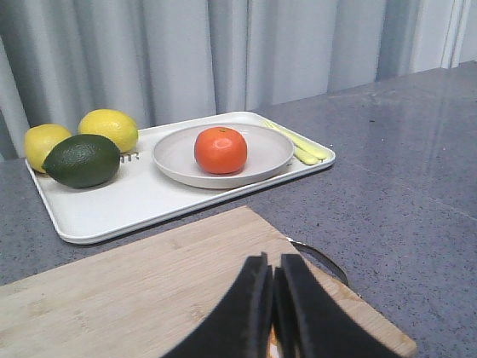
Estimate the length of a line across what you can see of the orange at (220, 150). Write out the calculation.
Actual size ≈ 6.7 cm
Endpoints: (194, 150), (246, 150)
Size in the image = 246 - 194 = 52 px
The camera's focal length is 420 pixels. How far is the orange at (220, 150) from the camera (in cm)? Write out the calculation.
Depth = focal length * actual size / size in the image = 420 * 6.7 / 52 = 54.1 cm
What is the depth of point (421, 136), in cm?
71.8
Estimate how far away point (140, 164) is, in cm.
59.9
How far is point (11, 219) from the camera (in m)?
0.47
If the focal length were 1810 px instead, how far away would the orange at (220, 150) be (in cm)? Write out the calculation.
Depth = focal length * actual size / size in the image = 1810 * 6.7 / 52 = 233.2 cm
